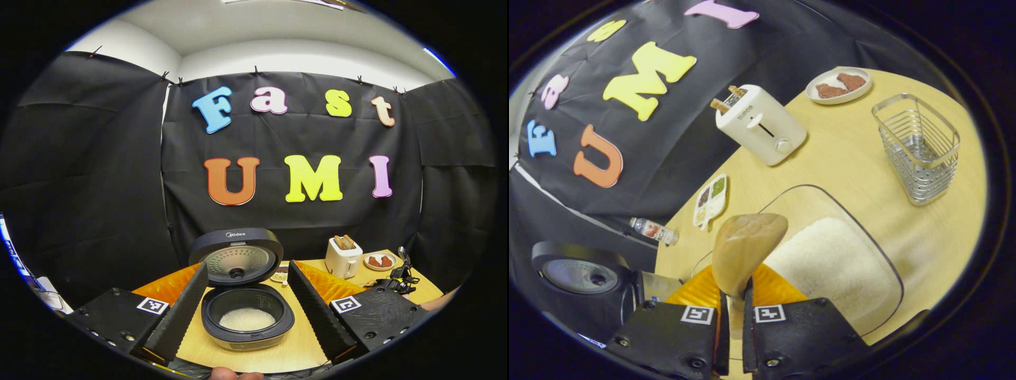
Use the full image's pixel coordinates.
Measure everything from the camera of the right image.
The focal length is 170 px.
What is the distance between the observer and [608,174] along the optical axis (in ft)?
1.773

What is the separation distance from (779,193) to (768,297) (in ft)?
0.851

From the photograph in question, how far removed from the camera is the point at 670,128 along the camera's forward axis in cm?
54.0

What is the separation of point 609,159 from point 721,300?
2.671 ft

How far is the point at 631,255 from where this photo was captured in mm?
655

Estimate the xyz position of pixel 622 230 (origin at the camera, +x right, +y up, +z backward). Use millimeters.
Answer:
(-763, -259, -680)

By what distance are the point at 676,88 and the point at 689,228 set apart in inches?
23.06

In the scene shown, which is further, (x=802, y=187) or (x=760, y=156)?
(x=760, y=156)

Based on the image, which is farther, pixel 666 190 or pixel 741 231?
pixel 666 190

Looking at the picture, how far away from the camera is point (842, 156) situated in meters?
0.268

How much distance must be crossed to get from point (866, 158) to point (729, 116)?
0.247m

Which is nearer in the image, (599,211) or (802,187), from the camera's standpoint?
(802,187)

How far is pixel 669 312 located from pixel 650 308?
0.011 m

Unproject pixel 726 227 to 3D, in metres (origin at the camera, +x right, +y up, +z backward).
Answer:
(-0.018, -0.021, -0.080)

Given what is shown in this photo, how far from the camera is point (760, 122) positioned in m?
0.280

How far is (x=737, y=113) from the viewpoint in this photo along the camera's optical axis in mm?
269

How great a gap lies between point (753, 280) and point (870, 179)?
0.706 ft

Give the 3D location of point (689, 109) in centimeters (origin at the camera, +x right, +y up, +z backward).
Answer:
(-25.3, 34.2, -51.9)

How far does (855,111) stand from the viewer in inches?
11.31

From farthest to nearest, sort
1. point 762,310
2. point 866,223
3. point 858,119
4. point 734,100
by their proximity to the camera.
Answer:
point 734,100, point 858,119, point 866,223, point 762,310

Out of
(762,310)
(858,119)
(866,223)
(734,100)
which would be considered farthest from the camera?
(734,100)

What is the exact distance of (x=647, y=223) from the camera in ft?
1.487

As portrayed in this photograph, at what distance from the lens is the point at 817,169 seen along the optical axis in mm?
297
